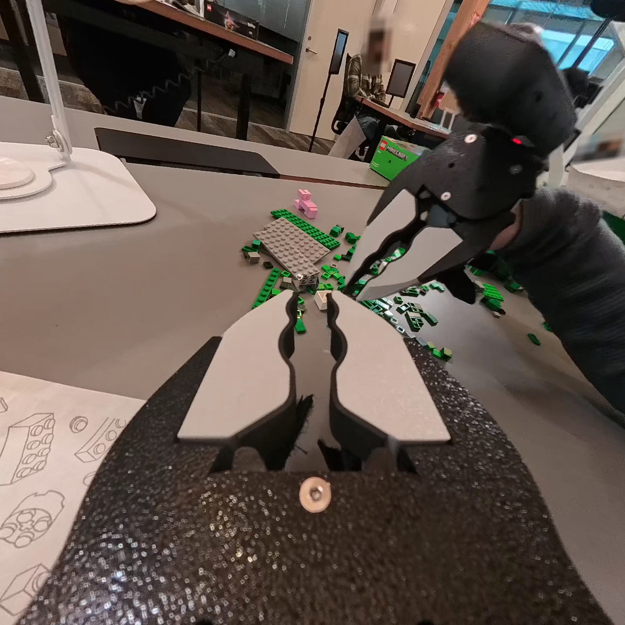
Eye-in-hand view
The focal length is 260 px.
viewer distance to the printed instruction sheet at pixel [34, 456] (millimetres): 113
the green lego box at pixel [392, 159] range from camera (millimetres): 652
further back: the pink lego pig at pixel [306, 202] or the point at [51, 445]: pink lego pig at pixel [306, 202]
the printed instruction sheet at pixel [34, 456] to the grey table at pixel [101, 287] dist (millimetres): 118
